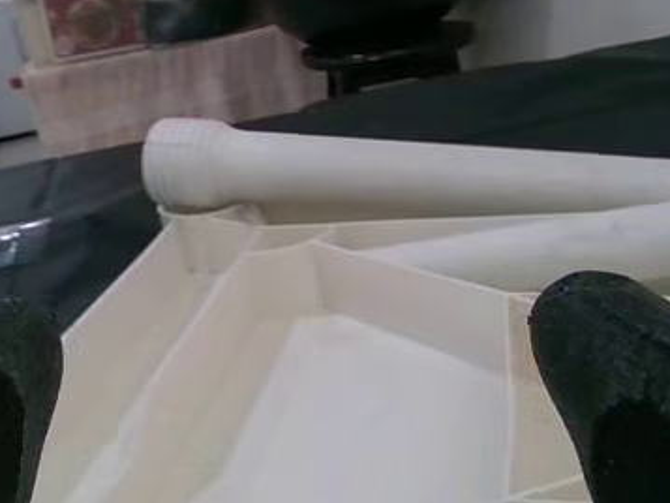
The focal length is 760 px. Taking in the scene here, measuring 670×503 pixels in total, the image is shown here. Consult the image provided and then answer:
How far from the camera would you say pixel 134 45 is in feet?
3.860

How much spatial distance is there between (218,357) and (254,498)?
0.253 ft

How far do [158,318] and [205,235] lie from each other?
0.053m

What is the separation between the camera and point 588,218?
1.015 feet

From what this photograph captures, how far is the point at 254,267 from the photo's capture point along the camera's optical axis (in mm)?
344

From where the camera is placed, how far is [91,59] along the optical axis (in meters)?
1.165

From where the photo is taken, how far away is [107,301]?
30.4 centimetres

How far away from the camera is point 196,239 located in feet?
1.244

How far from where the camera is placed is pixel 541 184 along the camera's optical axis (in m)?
0.331

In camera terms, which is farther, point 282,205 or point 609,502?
point 282,205

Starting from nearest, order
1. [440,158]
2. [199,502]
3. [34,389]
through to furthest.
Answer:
1. [34,389]
2. [199,502]
3. [440,158]

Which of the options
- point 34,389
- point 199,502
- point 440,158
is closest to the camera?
point 34,389

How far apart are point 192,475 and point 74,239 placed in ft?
0.776

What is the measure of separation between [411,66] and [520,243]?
78.5 centimetres

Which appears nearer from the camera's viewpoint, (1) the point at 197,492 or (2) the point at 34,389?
(2) the point at 34,389

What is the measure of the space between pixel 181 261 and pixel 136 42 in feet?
2.960

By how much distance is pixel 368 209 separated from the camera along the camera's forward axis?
36.3 centimetres

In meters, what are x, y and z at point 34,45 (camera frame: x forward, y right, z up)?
(1.144, -0.485, 0.333)

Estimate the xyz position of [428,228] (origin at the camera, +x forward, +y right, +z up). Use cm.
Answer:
(33.1, 4.0, 1.1)

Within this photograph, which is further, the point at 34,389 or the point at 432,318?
the point at 432,318

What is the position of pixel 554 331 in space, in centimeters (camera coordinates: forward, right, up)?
(10.0, 2.8, -1.0)

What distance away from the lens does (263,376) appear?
1.033 ft

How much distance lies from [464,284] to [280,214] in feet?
0.390
